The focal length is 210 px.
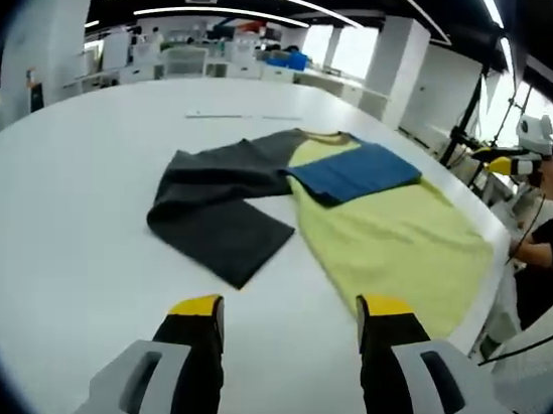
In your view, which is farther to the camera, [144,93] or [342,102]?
[342,102]

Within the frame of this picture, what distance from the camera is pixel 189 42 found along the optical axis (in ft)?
13.469

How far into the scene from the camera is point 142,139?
312 millimetres

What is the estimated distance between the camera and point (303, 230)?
22.2 cm

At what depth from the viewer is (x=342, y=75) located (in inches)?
165.36

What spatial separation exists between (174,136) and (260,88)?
0.553m

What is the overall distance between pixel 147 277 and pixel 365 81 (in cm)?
474.8

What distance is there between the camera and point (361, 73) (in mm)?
4066

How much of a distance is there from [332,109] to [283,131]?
39.3 centimetres

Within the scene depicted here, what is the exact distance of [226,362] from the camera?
0.115m

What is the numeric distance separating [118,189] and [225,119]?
277 millimetres

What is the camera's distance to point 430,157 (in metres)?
0.561

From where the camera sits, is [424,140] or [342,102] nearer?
[342,102]

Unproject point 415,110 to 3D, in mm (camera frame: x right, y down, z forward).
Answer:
(3046, -2172, 3658)

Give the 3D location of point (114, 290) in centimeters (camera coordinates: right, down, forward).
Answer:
(-14.0, 7.0, 13.3)

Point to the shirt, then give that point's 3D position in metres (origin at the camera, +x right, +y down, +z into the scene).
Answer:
[403,247], at (0.152, 0.049, 0.222)

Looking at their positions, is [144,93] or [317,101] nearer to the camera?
[144,93]

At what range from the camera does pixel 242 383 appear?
10.5cm
